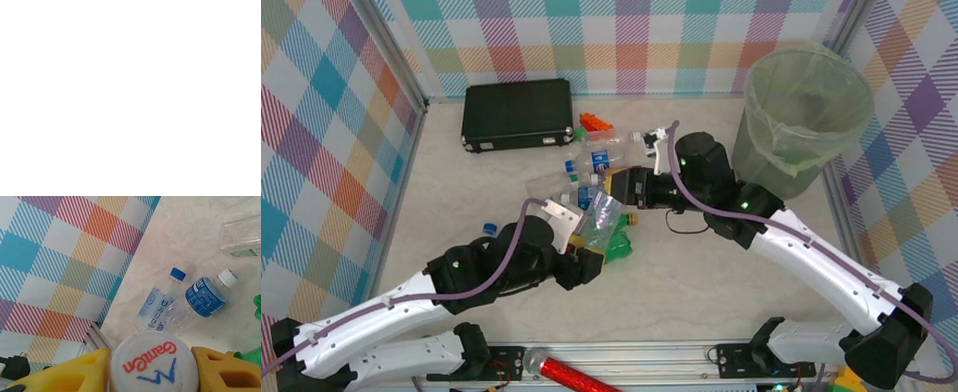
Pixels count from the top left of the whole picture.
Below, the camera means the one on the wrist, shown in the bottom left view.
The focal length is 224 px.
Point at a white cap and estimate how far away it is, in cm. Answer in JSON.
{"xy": [154, 372], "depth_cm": 7.5}
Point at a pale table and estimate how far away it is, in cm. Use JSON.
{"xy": [195, 230], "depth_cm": 53.7}
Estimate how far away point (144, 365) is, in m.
0.077
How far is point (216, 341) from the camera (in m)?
0.404
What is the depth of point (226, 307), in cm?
41.1
